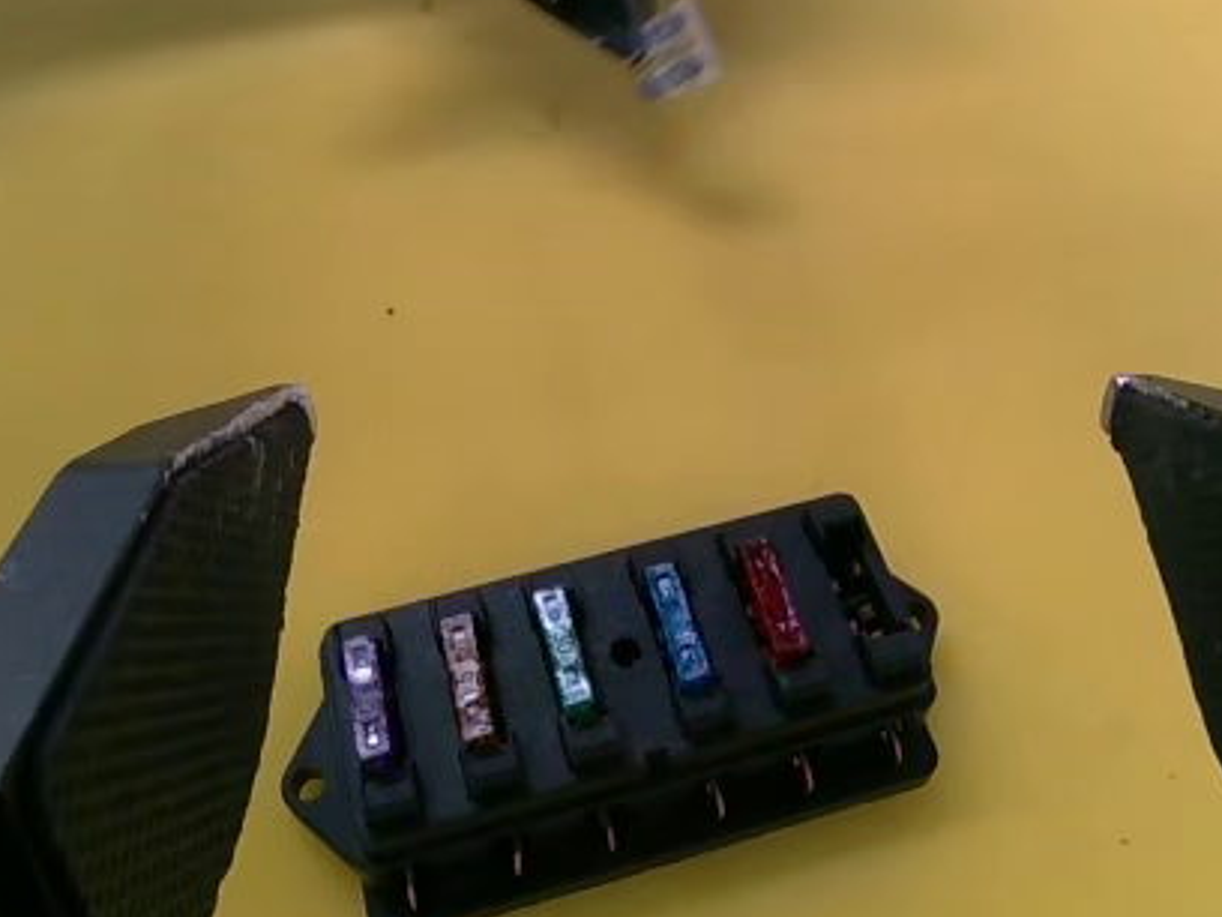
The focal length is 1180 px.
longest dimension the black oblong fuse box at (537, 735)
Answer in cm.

roughly 11.1 centimetres

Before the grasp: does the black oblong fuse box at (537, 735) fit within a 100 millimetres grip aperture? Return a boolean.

true

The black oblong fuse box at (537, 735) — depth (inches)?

roughly 7.2 inches

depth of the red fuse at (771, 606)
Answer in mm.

roughly 192 millimetres

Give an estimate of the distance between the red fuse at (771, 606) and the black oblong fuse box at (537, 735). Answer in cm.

roughly 4.3 centimetres

